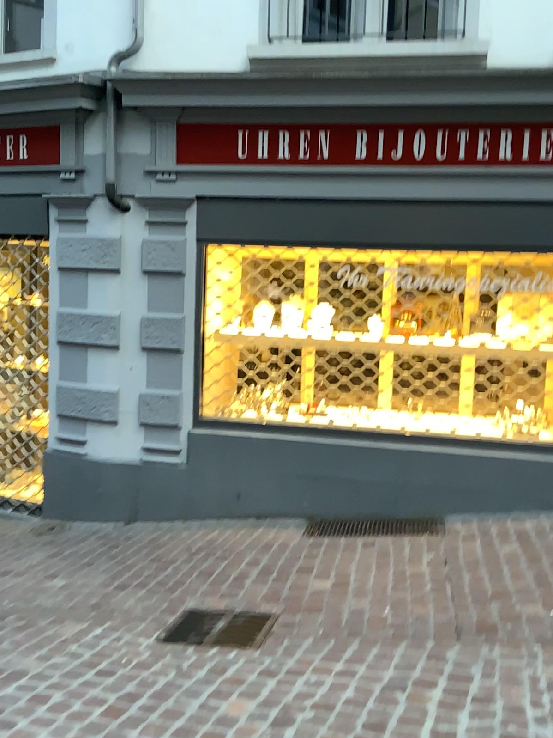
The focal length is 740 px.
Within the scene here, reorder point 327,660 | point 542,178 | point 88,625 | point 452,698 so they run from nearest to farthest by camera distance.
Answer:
1. point 452,698
2. point 327,660
3. point 88,625
4. point 542,178

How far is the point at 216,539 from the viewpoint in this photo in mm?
4781

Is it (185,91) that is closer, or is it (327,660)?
(327,660)

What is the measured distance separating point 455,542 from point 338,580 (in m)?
0.76

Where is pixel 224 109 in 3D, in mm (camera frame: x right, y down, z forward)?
(-346, -1705, 4781)

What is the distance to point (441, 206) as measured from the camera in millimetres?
4741

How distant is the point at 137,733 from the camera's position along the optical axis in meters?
2.57

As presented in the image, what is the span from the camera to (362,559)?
4.16 metres

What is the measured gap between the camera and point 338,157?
4.79m

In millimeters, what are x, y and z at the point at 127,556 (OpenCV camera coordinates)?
(-897, 1121, 4501)

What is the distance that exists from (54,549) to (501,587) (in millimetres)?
2687

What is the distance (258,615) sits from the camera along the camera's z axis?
3.62 meters

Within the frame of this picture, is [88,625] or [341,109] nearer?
[88,625]

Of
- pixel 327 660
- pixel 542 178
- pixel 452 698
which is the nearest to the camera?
pixel 452 698

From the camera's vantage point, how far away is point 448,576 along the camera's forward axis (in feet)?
12.5

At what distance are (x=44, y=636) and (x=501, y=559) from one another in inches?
92.6

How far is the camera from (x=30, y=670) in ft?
10.4

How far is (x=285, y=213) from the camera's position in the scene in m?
4.93

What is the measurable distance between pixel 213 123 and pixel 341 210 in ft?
3.42

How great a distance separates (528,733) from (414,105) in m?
3.47

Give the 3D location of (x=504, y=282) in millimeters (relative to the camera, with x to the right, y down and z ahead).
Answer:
(1481, -562, 4753)

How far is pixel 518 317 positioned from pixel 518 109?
129cm
